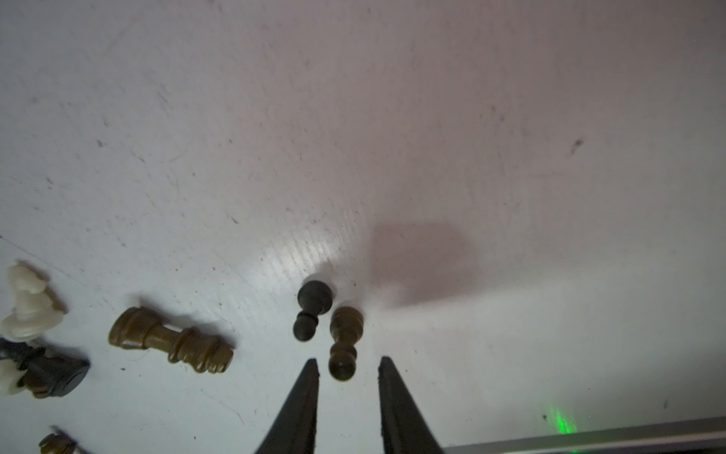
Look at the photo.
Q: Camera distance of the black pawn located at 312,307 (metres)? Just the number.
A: 0.109
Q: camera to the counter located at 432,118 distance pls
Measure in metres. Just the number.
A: 0.085
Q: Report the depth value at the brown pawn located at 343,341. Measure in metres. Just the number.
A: 0.109
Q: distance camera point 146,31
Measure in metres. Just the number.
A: 0.083
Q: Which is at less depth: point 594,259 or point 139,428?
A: point 594,259
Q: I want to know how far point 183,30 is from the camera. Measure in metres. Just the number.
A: 0.082
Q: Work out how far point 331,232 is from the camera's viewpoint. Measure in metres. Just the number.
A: 0.106
